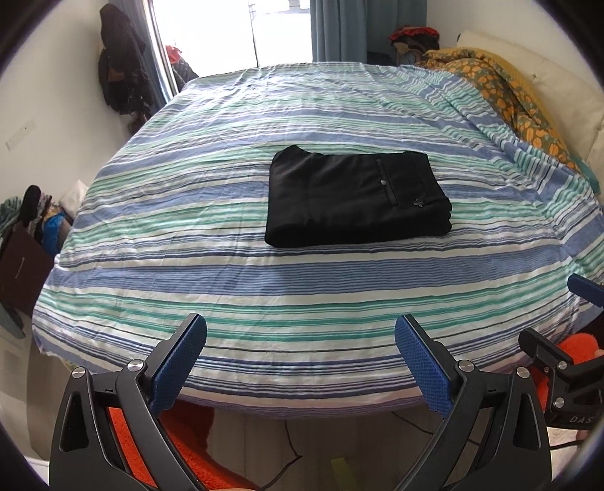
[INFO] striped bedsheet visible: Yes
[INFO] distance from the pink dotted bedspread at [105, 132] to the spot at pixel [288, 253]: No pink dotted bedspread in view
